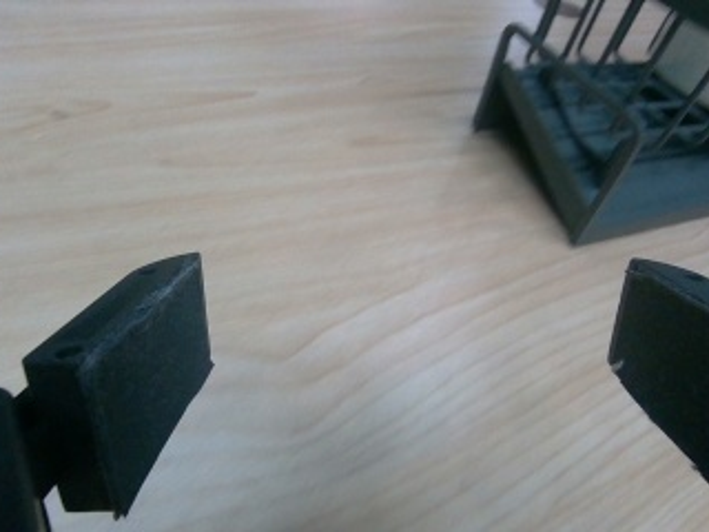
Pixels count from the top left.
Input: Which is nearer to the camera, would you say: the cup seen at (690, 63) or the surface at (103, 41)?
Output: cup seen at (690, 63)
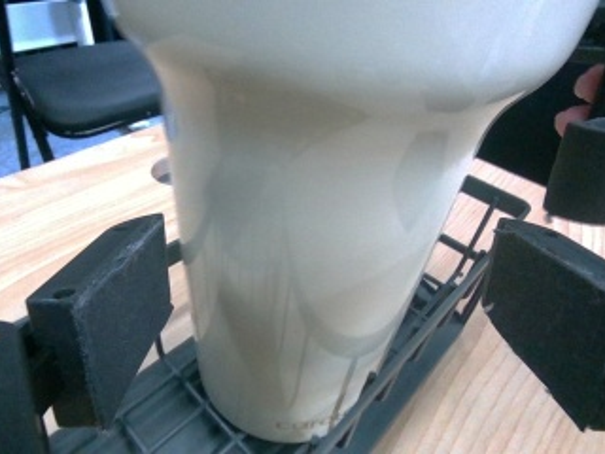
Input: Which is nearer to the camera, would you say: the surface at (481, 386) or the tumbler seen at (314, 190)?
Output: tumbler seen at (314, 190)
